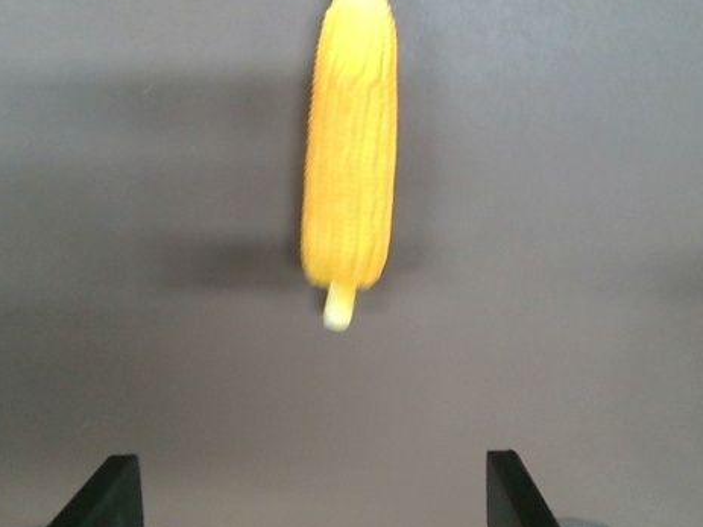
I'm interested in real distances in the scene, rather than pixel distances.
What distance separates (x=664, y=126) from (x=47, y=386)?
1.387 feet

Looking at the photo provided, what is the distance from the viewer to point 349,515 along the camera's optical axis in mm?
431

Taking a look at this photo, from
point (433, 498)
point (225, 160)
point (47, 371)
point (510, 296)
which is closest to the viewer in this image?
point (225, 160)

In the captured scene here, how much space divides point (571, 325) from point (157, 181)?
0.893 feet

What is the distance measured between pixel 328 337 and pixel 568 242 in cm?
16.1

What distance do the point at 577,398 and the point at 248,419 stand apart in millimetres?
222

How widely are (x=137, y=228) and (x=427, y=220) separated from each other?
0.580 ft

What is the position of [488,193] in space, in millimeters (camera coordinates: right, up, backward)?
(81, 42, -346)

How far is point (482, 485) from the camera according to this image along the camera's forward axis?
0.418m

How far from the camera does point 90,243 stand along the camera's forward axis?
1.193ft

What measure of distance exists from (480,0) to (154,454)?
0.362 meters

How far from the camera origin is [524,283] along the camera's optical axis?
36.5 cm

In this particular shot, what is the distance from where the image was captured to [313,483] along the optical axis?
42.2cm

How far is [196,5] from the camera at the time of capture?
314mm

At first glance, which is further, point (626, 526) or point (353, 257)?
point (626, 526)

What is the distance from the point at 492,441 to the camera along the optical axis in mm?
406

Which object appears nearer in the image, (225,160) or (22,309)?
(225,160)

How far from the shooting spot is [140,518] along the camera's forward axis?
153 millimetres

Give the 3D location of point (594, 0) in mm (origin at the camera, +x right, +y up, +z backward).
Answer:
(130, 141, -308)

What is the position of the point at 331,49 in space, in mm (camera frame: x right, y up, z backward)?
(-10, 107, -289)

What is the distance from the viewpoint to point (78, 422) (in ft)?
1.343

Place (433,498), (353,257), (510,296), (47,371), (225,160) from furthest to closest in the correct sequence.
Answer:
(433,498), (47,371), (510,296), (225,160), (353,257)

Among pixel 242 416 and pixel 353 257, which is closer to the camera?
pixel 353 257
